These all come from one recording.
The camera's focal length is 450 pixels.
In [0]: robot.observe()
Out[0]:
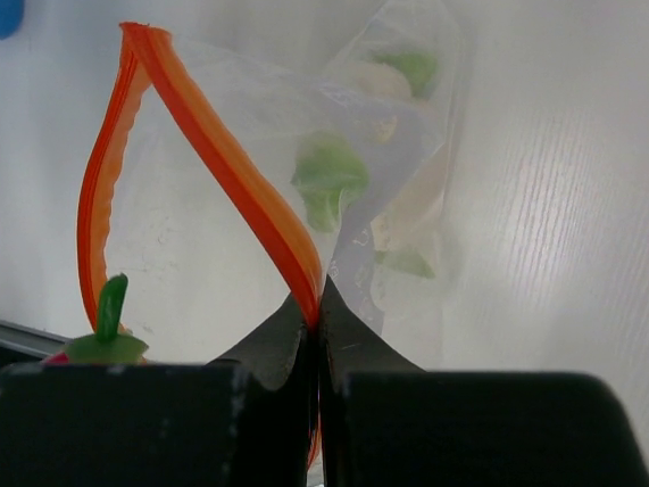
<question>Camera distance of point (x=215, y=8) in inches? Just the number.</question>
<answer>13.0</answer>
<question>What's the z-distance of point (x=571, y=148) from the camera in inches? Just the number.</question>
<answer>12.2</answer>
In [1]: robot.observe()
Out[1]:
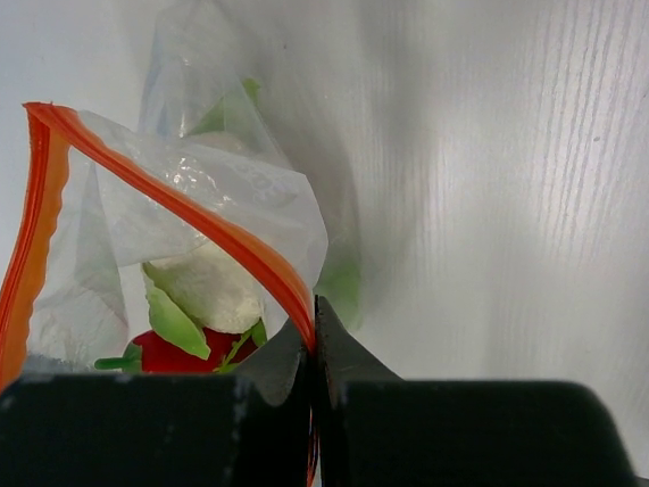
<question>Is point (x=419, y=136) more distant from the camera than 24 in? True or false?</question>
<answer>false</answer>
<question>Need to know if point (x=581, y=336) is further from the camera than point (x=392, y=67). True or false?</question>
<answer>true</answer>
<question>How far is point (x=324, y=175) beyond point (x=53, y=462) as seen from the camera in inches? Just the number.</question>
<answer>9.8</answer>
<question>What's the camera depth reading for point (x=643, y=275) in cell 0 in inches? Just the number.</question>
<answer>12.6</answer>
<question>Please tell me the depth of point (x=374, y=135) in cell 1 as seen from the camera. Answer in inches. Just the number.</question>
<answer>10.3</answer>
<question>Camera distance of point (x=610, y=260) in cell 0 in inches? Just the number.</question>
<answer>12.8</answer>
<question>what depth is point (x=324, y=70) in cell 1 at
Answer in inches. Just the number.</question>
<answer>10.0</answer>
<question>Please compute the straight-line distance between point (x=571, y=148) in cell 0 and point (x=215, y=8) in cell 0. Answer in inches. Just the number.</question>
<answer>11.2</answer>
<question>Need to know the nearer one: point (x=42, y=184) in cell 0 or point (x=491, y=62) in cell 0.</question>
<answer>point (x=491, y=62) in cell 0</answer>
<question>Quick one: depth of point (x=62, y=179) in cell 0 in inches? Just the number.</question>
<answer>16.5</answer>
